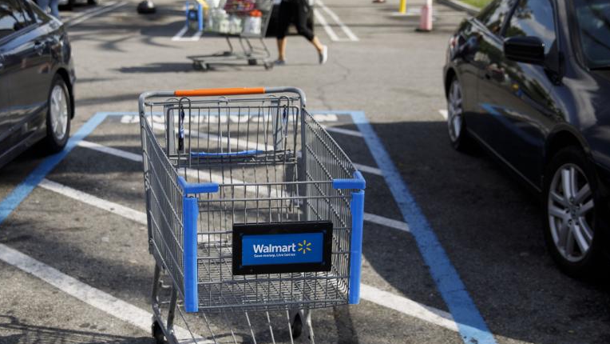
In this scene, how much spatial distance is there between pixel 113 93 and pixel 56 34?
2.74 metres

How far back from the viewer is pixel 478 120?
6.81 m

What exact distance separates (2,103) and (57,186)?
2.56 feet

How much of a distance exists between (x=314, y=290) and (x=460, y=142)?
4550 mm

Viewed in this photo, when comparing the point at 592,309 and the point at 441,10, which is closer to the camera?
the point at 592,309

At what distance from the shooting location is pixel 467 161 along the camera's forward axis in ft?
24.2

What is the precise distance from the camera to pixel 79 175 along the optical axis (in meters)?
6.66

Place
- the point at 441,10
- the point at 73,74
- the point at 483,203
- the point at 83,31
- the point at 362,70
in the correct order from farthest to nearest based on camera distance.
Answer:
the point at 441,10
the point at 83,31
the point at 362,70
the point at 73,74
the point at 483,203

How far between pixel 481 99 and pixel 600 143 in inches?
87.9

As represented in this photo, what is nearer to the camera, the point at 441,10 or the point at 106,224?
the point at 106,224

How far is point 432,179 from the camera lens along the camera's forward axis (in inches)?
268

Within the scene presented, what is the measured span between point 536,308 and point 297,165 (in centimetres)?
149

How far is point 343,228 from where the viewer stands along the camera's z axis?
3.19 meters

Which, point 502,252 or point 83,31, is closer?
point 502,252

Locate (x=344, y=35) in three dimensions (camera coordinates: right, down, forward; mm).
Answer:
(748, -2579, 16336)

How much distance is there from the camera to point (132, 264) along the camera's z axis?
4913 millimetres

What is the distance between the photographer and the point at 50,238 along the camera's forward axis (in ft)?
17.4

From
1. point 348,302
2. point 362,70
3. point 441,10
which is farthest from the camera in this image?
point 441,10

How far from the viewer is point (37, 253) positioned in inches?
199

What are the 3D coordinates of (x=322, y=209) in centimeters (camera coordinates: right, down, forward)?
(7, 14, 337)

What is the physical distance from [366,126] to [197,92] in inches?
187

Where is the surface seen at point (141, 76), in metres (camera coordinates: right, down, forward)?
(-2.15, -1.25, 11.22)

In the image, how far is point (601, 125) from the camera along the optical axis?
465 cm
